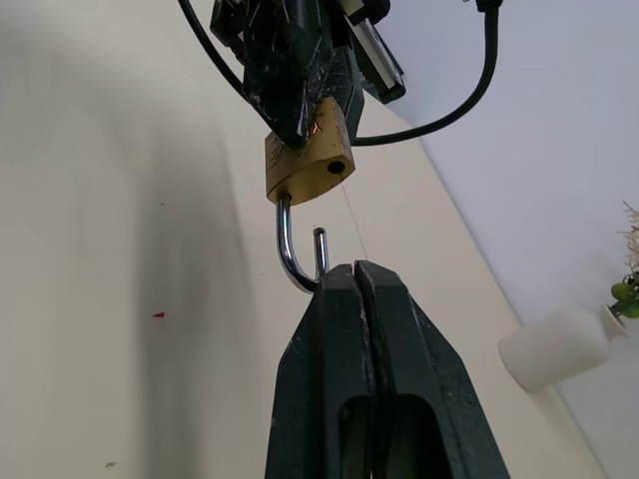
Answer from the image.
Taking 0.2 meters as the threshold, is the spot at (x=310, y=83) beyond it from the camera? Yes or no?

no

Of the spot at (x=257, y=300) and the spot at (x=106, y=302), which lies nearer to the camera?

The spot at (x=106, y=302), I think.

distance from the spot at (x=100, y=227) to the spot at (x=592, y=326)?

Close to 0.533 meters.

